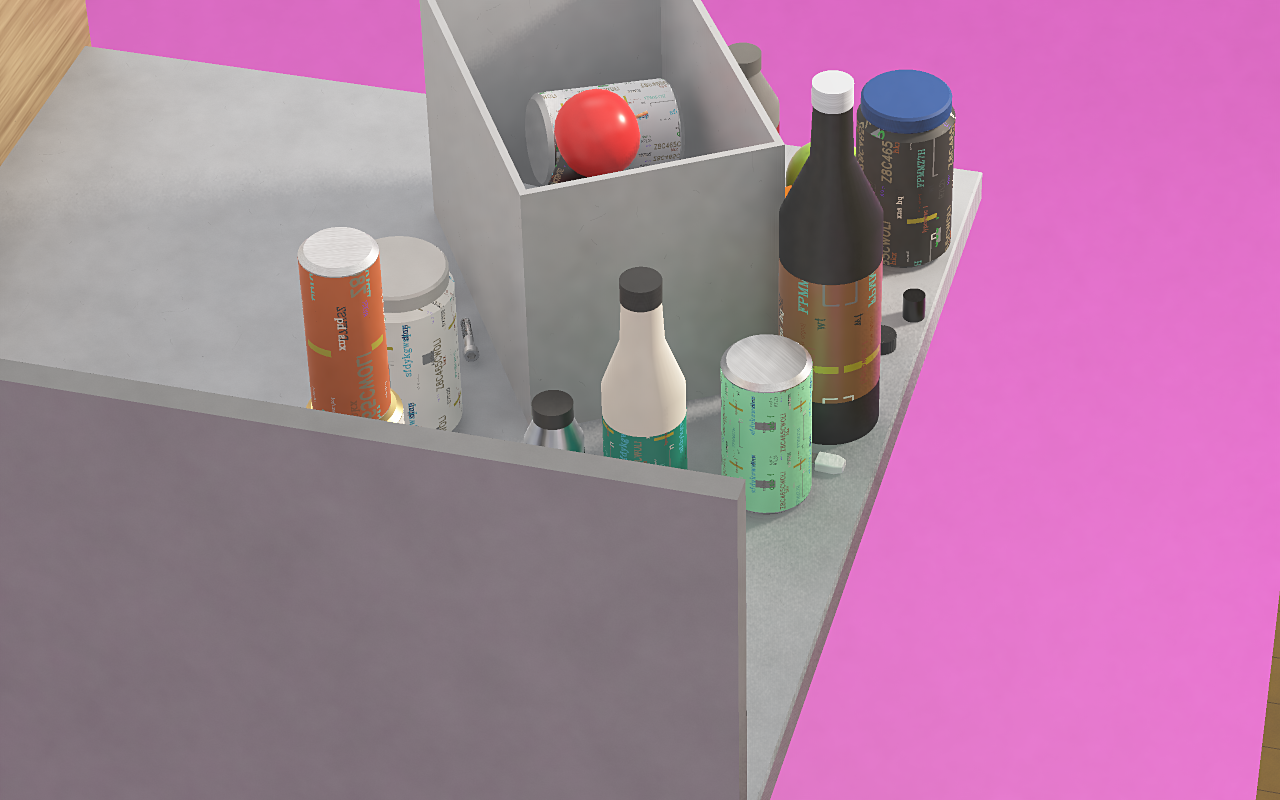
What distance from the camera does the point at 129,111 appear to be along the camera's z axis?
316.2 centimetres

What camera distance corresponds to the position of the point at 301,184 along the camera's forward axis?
3.07 m

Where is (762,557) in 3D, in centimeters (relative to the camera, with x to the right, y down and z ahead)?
(8.9, 11.4, 270.0)

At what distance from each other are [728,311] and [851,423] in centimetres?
12.5

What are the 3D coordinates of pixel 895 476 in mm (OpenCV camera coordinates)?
(285, 85, 4165)

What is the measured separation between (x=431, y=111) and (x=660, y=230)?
1.008 ft

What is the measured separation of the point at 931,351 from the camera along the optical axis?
170.82 inches

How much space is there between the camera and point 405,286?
2724 millimetres

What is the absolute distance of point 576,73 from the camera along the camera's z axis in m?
2.99

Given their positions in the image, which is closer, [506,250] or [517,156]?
[506,250]

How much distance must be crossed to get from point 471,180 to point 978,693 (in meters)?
1.24

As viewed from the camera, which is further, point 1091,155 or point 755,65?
point 1091,155

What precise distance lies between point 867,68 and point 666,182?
2124 mm

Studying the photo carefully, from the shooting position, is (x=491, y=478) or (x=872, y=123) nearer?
(x=491, y=478)

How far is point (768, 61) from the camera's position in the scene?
4816 millimetres

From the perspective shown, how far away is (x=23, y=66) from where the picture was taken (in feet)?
10.23

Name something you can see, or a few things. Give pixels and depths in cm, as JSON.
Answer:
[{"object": "jar", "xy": [909, 162], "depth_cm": 289.6}, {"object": "cap", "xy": [914, 305], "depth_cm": 290.1}]

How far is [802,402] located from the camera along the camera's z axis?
268.1 cm
